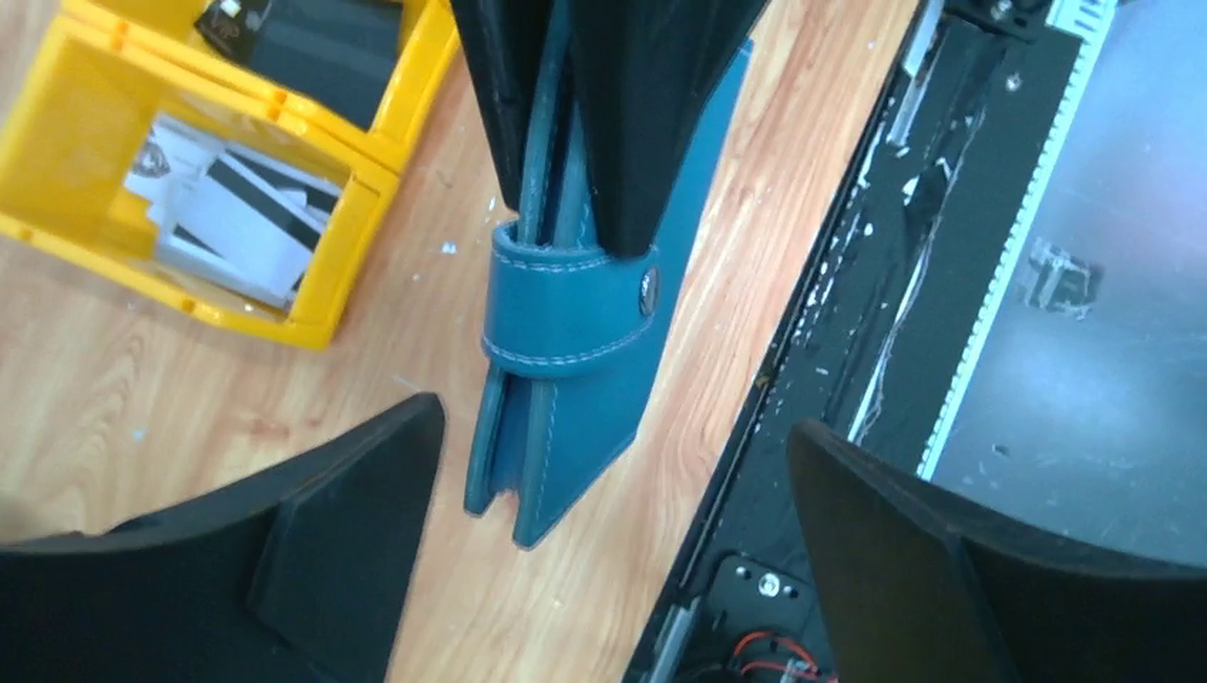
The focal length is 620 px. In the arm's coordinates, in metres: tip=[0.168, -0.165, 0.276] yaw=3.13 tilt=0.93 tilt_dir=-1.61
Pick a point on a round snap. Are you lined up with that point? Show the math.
Round snap: at (649, 286)
Going straight down, the gripper lands at: (611, 424)
Offset right in the image: about 0.006 m
Offset up in the image: about 0.028 m
Image right, in the arm's axes = (cos(yaw), sin(yaw)) = (cos(3.13), sin(3.13)) = (-1.000, 0.012)
Image up, in the arm's axes = (-sin(yaw), cos(yaw)) = (-0.012, -1.000)
Move = offset right * image right + offset up * image up = 0.006 * (-1.000, 0.012) + 0.028 * (-0.012, -1.000) = (-0.006, -0.028) m
Goal = tip + move = (0.168, -0.165) + (-0.006, -0.028) = (0.162, -0.193) m
Length of the move = sqrt((-0.006)^2 + (-0.028)^2) = 0.029 m
Lined up (within 0.02 m)? 0.029 >= 0.02, so no
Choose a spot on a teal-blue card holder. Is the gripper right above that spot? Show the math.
Teal-blue card holder: at (568, 342)
Going straight down, the gripper lands at: (611, 424)
Offset right in the image: about -0.008 m
Offset up in the image: about 0.017 m
Image right, in the arm's axes = (cos(yaw), sin(yaw)) = (cos(3.13), sin(3.13)) = (-1.000, 0.012)
Image up, in the arm's axes = (-sin(yaw), cos(yaw)) = (-0.012, -1.000)
Move = offset right * image right + offset up * image up = -0.008 * (-1.000, 0.012) + 0.017 * (-0.012, -1.000) = (0.008, -0.017) m
Goal = tip + move = (0.168, -0.165) + (0.008, -0.017) = (0.176, -0.182) m
Length of the move = sqrt(0.008^2 + (-0.017)^2) = 0.019 m
Lined up (within 0.02 m)? 0.019 < 0.02, so yes
